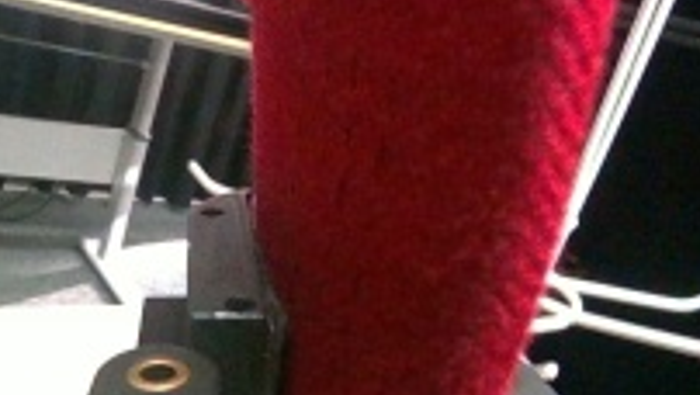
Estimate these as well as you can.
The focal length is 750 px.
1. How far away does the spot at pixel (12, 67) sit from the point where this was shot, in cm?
170.6 centimeters.
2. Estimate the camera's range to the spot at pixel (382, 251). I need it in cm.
6.6 centimeters.
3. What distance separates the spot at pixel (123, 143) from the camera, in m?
1.729 meters.
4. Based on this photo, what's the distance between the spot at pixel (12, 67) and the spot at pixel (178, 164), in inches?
26.7 inches.
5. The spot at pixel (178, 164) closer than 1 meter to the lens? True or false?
False.
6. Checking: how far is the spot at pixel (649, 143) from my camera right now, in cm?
137.9 centimeters.
